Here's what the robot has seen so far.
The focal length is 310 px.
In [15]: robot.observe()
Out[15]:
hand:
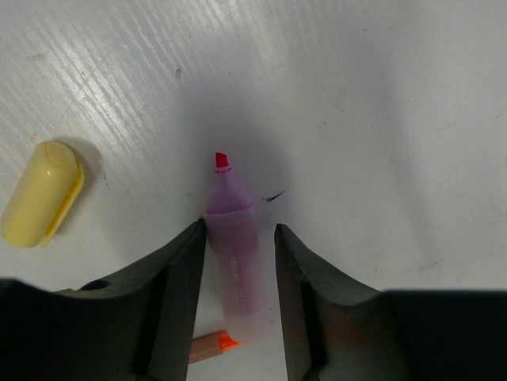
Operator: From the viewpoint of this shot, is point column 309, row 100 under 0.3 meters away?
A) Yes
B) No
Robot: A)
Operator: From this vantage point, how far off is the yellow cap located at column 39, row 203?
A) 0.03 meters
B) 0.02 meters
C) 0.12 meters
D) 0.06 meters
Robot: C)
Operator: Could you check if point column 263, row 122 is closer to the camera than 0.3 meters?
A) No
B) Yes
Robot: B)
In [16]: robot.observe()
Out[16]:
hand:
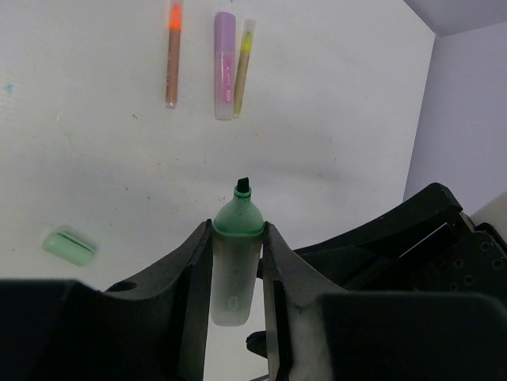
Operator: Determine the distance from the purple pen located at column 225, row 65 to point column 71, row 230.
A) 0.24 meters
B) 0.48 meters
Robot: A)
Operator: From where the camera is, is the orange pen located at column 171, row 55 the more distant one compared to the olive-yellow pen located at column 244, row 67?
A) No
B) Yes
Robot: A)
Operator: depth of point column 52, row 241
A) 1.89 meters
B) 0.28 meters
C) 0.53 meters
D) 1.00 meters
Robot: B)
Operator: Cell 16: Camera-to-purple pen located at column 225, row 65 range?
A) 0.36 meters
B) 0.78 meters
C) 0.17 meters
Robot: A)
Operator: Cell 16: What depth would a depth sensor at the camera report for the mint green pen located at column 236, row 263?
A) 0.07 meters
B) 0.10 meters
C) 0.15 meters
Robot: C)
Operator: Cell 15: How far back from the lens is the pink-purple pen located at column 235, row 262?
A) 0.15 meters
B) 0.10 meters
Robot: A)
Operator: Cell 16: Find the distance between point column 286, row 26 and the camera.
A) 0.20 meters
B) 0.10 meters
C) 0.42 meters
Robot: C)
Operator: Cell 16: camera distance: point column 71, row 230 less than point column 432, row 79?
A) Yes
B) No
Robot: A)
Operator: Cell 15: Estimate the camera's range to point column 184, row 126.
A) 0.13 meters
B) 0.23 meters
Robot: A)
